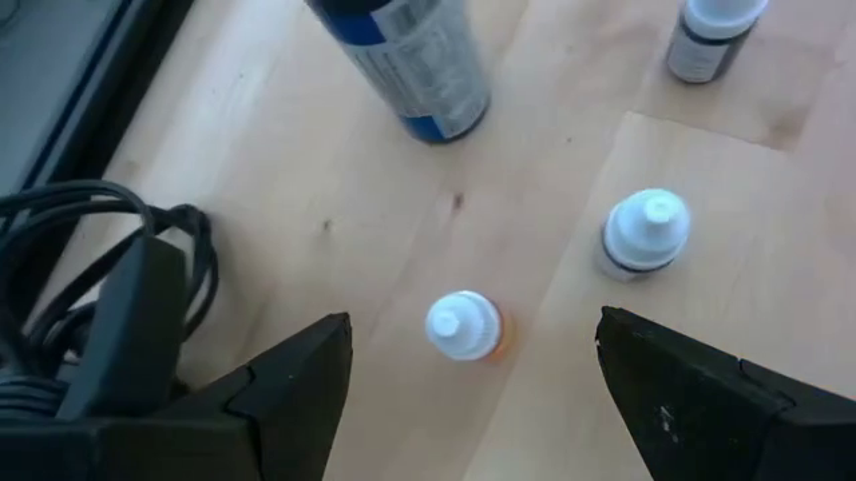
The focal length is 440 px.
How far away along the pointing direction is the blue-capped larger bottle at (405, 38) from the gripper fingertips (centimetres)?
1.6 centimetres

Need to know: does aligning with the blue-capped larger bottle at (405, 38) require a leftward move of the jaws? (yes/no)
Yes

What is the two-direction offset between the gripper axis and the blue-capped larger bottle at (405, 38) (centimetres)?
1.6 centimetres left, 6.7 centimetres up

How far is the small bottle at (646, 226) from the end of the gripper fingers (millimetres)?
46 millimetres

